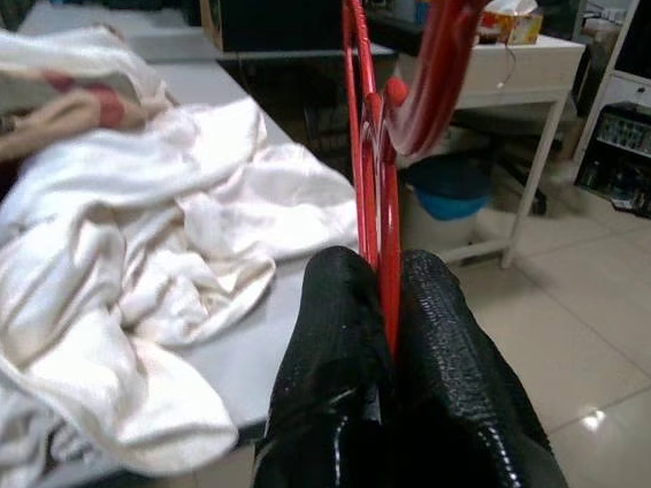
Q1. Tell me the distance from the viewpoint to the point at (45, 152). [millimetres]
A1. 250

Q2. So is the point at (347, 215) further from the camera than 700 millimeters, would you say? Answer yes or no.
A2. No

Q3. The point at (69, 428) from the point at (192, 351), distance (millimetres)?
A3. 68

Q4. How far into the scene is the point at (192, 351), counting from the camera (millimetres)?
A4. 247

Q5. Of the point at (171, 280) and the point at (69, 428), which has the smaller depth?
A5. point at (69, 428)

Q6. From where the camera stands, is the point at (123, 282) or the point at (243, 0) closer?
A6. point at (123, 282)

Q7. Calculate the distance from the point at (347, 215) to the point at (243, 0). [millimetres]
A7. 627

